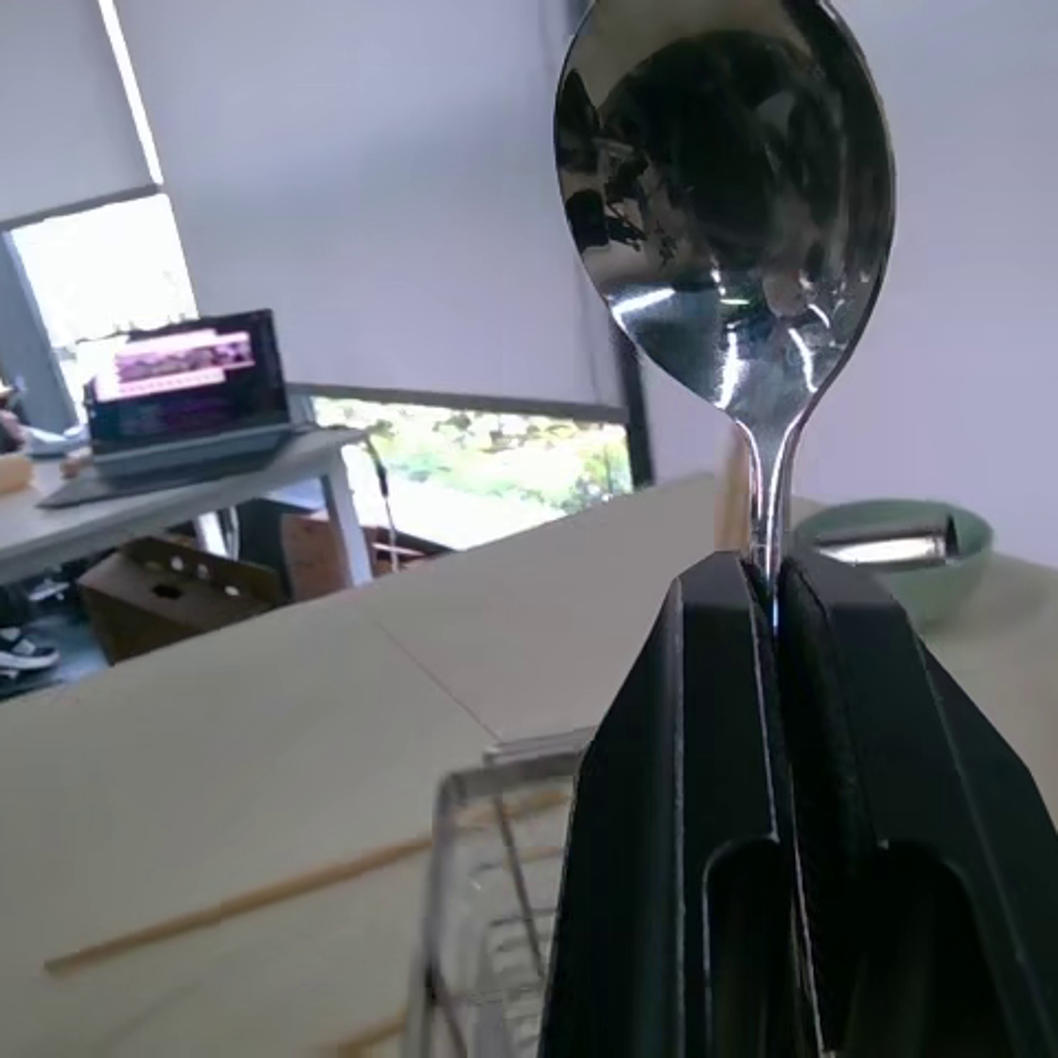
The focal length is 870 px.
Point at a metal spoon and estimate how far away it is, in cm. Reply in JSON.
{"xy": [724, 164], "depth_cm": 10.7}
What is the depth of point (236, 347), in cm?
136.6
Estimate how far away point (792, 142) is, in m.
0.104
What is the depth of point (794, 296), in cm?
10.9
